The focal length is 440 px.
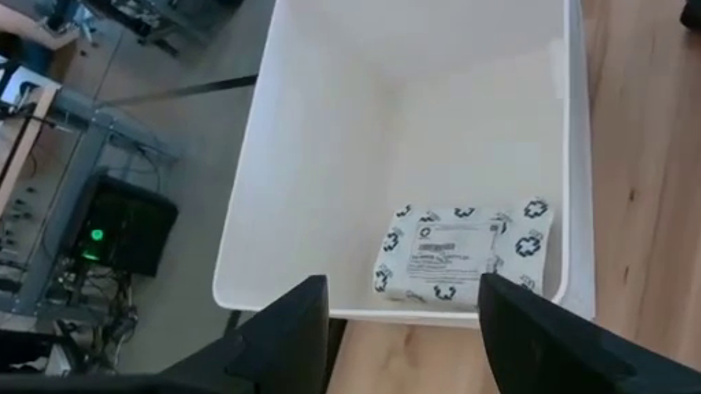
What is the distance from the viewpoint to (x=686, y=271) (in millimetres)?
366

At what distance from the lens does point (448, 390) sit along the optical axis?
18.18 inches

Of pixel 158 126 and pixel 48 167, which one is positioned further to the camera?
pixel 158 126

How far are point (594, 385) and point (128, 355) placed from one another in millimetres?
2927

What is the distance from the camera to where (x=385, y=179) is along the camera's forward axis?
1.925ft

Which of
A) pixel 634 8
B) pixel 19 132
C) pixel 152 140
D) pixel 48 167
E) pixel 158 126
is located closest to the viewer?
pixel 634 8

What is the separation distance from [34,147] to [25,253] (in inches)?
23.79

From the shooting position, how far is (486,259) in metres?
0.425

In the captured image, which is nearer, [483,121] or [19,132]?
[483,121]

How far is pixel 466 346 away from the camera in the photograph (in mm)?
467

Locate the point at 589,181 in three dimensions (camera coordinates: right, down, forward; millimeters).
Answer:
(224, -15, 407)

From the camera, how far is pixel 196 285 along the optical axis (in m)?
2.331

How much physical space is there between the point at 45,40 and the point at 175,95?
295.0 centimetres

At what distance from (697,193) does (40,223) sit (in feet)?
9.918

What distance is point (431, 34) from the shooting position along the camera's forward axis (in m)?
0.545

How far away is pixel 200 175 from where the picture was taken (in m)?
2.700

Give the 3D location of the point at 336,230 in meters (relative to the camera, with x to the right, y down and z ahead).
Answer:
(-0.016, 0.039, 0.516)

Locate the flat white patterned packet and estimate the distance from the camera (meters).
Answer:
[459,249], 0.449 meters
